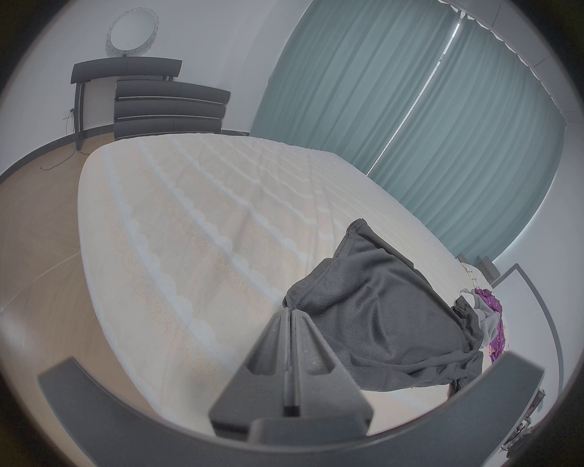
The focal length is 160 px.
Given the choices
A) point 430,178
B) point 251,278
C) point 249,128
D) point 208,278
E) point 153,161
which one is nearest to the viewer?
point 208,278

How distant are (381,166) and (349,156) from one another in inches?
13.00

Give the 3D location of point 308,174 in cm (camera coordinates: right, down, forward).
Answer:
(5.2, -18.4, 47.1)

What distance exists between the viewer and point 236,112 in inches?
63.00

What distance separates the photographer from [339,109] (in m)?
1.29

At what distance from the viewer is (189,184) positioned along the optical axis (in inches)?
8.59

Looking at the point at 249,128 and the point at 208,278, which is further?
the point at 249,128

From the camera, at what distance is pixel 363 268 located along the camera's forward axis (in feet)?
0.75

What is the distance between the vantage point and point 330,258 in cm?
21.7

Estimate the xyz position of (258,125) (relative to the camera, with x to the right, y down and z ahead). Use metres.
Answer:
(-0.447, -1.457, 1.848)

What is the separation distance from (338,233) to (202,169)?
0.953 ft

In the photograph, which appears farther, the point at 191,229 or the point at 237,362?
the point at 191,229

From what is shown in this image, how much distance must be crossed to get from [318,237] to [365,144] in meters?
1.51

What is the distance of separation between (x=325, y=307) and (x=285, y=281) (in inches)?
2.12

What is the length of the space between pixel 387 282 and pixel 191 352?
0.29 meters

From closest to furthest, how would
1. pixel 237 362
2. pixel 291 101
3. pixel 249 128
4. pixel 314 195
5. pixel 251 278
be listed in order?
pixel 237 362 < pixel 251 278 < pixel 314 195 < pixel 291 101 < pixel 249 128

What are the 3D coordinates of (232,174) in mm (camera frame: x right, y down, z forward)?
(-118, -116, 291)

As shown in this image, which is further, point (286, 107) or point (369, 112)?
point (286, 107)

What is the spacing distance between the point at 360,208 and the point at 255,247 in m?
0.39

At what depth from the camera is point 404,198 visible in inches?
50.94

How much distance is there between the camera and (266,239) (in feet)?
0.70

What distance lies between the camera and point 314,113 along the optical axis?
1.43 m

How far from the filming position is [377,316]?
6.93 inches
